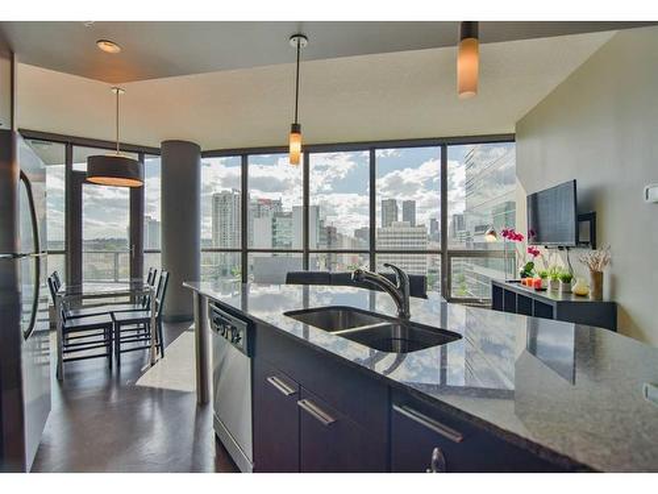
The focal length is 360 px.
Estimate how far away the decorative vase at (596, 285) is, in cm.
301.0
